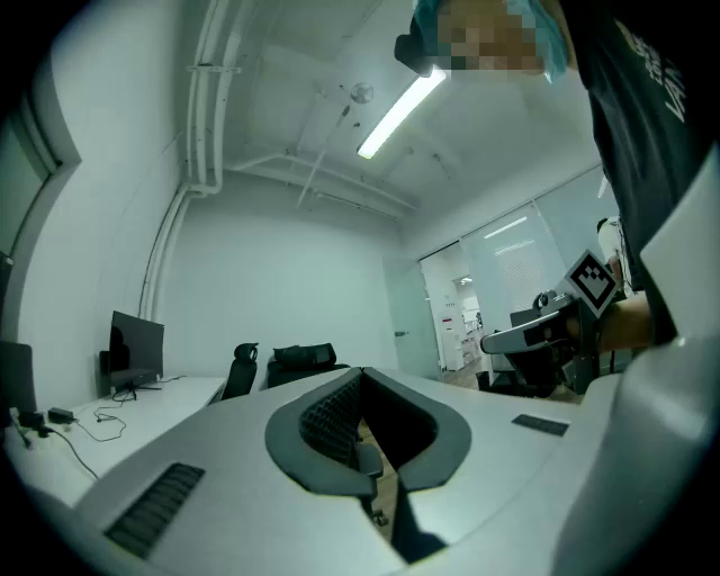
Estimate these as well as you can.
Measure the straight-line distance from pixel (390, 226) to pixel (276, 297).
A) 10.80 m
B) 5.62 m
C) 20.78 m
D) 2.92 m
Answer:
D
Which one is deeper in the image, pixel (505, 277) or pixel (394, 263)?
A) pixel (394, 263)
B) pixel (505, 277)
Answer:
A
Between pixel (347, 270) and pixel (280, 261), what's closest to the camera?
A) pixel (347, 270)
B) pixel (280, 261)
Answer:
B
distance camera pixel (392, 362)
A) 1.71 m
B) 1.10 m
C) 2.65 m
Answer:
C
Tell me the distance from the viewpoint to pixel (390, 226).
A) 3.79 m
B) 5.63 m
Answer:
A
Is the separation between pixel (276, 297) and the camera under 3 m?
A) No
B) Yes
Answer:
B
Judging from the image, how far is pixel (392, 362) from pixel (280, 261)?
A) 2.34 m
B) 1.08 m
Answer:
A
